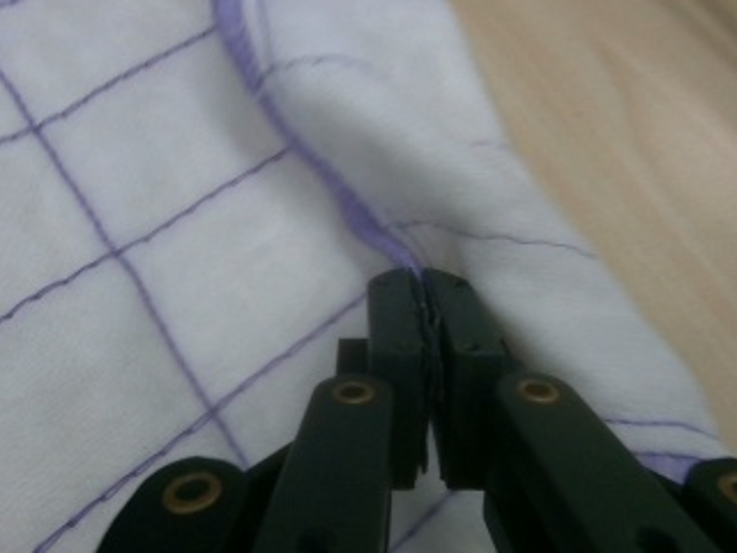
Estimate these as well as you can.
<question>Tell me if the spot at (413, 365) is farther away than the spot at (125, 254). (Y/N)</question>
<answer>N</answer>
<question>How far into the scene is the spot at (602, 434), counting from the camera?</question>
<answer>61 mm</answer>
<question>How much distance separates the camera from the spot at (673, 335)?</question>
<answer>123 mm</answer>
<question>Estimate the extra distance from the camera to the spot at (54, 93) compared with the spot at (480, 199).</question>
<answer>26 mm</answer>
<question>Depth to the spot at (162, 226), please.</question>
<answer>123 mm</answer>
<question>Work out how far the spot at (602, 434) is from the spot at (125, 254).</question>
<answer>107 mm</answer>
